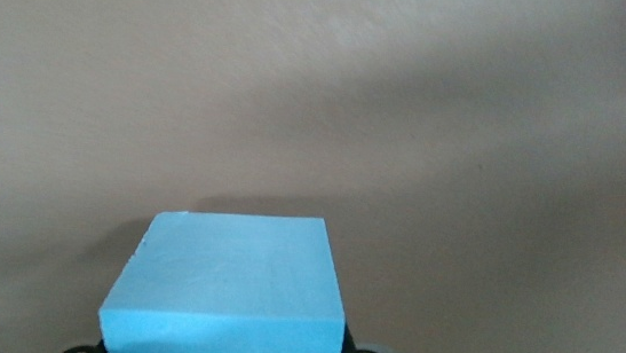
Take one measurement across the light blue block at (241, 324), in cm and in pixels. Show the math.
Real size ~ 5.9 cm
Edge pixels: (101, 324), (343, 324)
Apparent size = 343 - 101 = 242 px
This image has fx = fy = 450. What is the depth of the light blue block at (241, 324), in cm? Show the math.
Distance from the camera = focal length * real size / apparent size = 450 * 5.9 / 242 = 11.0 cm
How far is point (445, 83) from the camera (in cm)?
20.0
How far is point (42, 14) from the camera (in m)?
0.170
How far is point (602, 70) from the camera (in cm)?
21.3
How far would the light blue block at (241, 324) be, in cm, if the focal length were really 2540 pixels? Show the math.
Distance from the camera = focal length * real size / apparent size = 2540 * 5.9 / 242 = 61.9 cm
